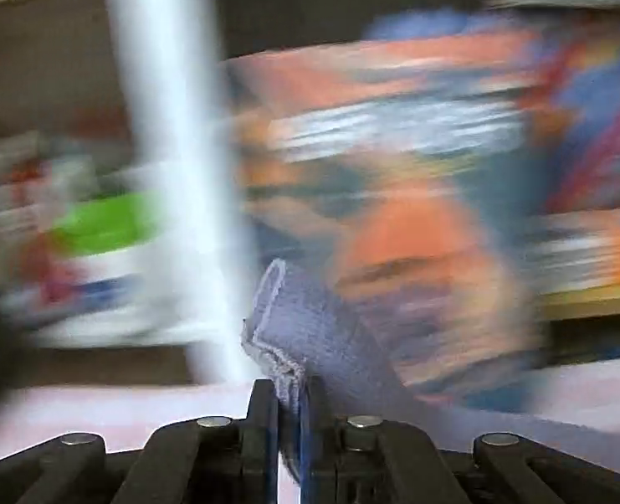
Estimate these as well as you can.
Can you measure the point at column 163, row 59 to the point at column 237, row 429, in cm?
approx 28.5 centimeters

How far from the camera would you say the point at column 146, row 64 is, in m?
That's 0.346 meters.

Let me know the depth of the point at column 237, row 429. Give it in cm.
Close to 10.7 centimeters.

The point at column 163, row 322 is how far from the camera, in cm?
Somewhere near 50.9 centimeters.

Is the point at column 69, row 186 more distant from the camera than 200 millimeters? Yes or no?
Yes

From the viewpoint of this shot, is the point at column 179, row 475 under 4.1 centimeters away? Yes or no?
No

